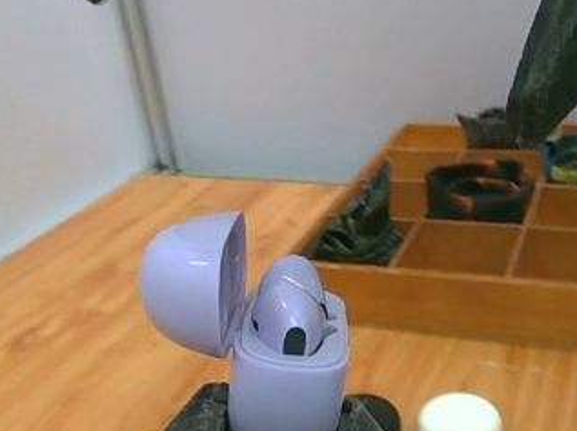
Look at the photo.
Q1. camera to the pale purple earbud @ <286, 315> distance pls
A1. Somewhere near 119 mm.

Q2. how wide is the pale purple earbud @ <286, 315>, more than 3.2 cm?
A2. no

